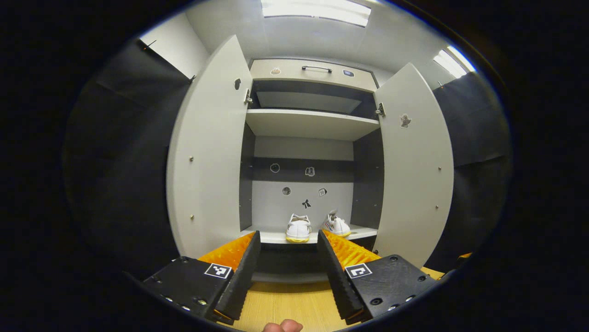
Give a pixel on the handle, and its distance along the optical axis in m.
=> <316, 69>, 0.456m
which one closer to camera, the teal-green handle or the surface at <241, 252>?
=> The camera can't see the teal-green handle from here.
